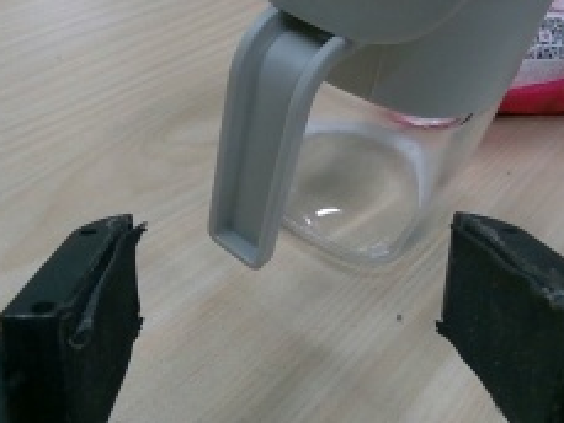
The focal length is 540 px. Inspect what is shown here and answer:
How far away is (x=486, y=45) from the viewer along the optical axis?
136 mm

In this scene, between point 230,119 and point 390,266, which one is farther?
point 390,266

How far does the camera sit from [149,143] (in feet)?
0.760

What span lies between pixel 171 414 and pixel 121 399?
1.5cm

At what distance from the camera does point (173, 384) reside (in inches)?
6.15

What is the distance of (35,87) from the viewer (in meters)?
0.249

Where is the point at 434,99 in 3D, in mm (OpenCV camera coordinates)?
(40, -30, 144)

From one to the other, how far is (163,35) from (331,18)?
204mm

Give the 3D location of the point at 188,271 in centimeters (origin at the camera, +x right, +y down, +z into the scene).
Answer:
(-3.3, 2.1, 18.6)

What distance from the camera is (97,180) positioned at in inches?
8.31

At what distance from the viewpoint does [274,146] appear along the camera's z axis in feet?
0.433

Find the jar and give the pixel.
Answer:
[363,180]

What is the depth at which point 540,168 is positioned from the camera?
0.257 m

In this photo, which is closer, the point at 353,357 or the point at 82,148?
the point at 353,357

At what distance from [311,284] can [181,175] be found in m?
0.073

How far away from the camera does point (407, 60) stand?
137 mm

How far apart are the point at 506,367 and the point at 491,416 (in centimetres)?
9.2
